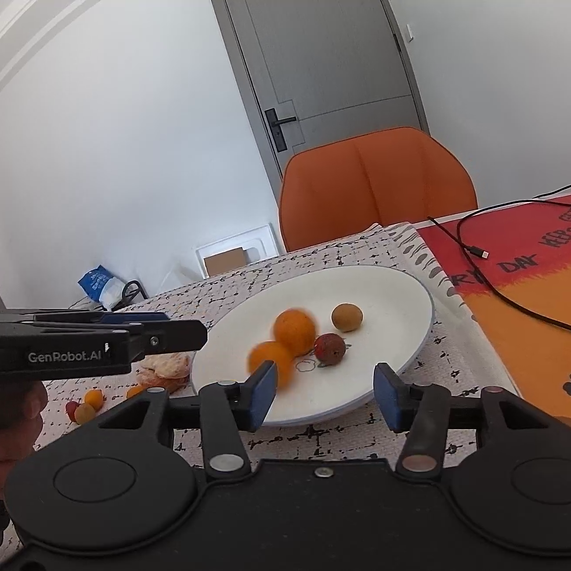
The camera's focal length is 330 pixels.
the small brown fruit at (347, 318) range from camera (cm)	28.9
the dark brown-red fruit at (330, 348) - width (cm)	2.5
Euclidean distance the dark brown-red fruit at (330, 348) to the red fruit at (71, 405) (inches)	12.1
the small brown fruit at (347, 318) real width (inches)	1.1
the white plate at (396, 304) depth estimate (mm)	284
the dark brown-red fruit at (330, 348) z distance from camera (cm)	25.7
